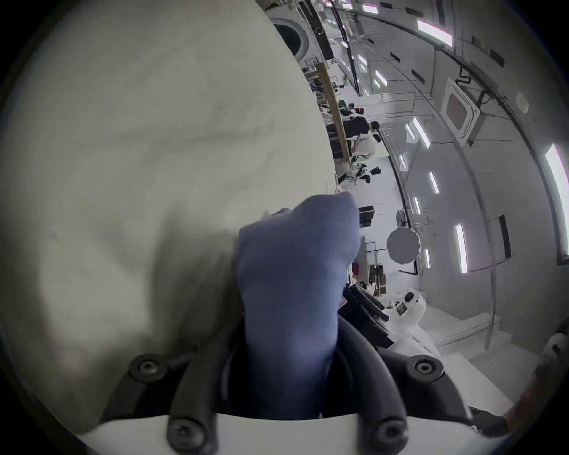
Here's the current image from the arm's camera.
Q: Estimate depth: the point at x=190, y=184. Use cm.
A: 8.2 centimetres
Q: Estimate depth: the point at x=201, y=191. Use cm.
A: 8.9 centimetres
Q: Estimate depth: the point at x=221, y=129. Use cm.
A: 10.6 centimetres
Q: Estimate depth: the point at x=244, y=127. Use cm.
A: 13.3 centimetres
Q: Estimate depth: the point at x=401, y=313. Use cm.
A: 15.7 centimetres
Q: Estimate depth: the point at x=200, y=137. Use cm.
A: 8.7 centimetres
